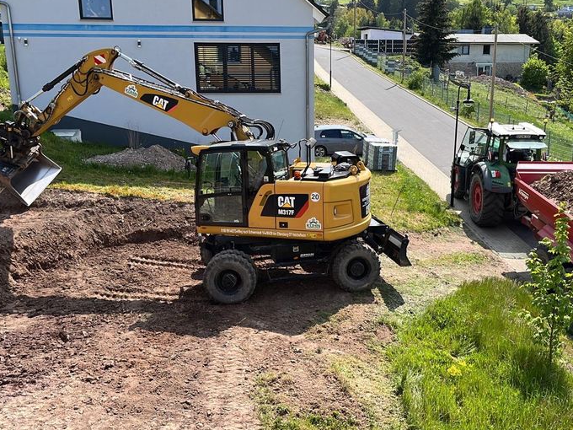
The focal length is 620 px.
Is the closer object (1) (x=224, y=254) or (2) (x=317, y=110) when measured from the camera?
(1) (x=224, y=254)

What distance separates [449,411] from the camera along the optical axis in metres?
6.86

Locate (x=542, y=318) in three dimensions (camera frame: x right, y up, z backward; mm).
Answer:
(3439, -1389, -8139)

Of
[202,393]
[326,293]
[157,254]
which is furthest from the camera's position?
[157,254]

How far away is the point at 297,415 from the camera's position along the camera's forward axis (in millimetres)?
6683

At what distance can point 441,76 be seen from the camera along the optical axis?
2022 inches

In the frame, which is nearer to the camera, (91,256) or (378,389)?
(378,389)

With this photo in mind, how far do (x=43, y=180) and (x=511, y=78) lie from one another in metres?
60.0

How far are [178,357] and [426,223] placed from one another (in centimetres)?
884

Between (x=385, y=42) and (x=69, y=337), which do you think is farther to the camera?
(x=385, y=42)

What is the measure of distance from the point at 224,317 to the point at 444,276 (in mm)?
4578

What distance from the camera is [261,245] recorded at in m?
10.2

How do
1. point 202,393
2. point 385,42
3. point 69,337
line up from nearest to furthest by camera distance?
point 202,393, point 69,337, point 385,42

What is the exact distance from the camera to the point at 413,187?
1830 cm

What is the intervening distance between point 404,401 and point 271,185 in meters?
4.01

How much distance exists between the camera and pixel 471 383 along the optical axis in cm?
747

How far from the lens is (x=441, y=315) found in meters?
9.40

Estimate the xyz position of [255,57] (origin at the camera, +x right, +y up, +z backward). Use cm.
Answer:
(-95, 493, -1962)

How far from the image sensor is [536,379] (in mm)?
7605

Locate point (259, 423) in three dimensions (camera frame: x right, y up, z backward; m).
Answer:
(-0.27, -2.18, -6.52)

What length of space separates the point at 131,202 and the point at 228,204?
4314 mm

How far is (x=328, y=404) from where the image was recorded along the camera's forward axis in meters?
6.94

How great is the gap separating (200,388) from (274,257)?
11.2ft
